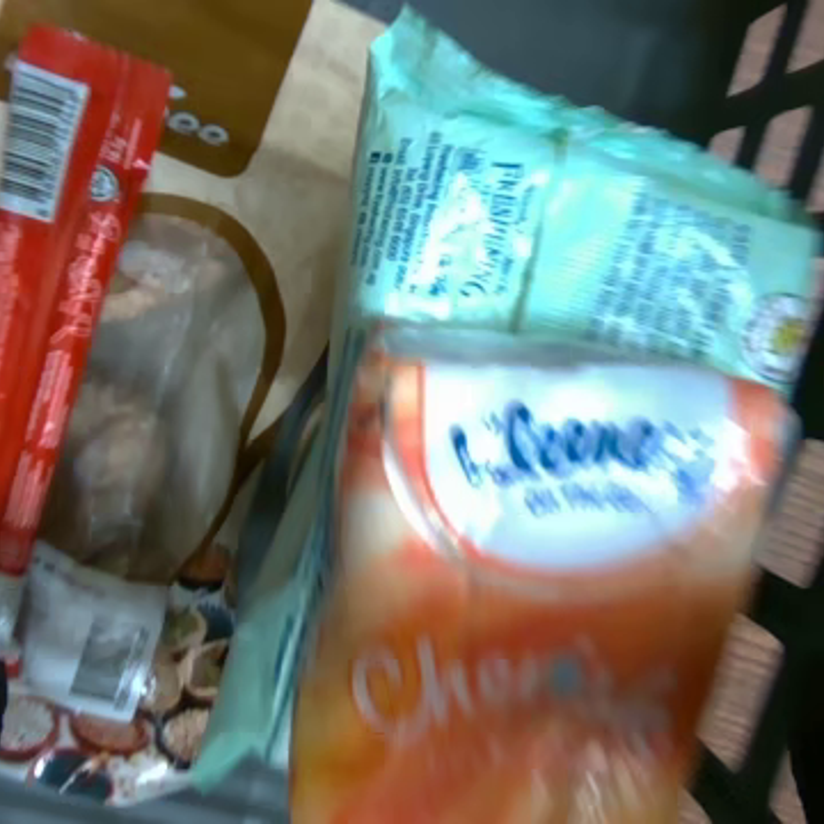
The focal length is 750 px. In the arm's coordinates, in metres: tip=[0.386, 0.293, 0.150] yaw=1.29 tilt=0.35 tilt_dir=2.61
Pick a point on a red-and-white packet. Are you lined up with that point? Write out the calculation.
Red-and-white packet: pixel (88, 92)
Going straight down, the gripper lands at: (380, 677)
Offset right in the image ≈ -0.061 m
Offset up in the image ≈ 0.097 m
Image right, in the arm's axes = (cos(yaw), sin(yaw)) = (cos(1.29), sin(1.29)) = (0.277, 0.961)
Image up, in the arm's axes = (-sin(yaw), cos(yaw)) = (-0.961, 0.277)
Move = offset right × image right + offset up × image up = -0.061 × (0.277, 0.961) + 0.097 × (-0.961, 0.277) = (-0.110, -0.032) m
New position = tip + move = (0.386, 0.293) + (-0.110, -0.032) = (0.276, 0.261) m
Length of the move = √((-0.110)² + (-0.032)²) = 0.115 m
Lined up (within 0.02 m)? 0.115 ≥ 0.02, so no
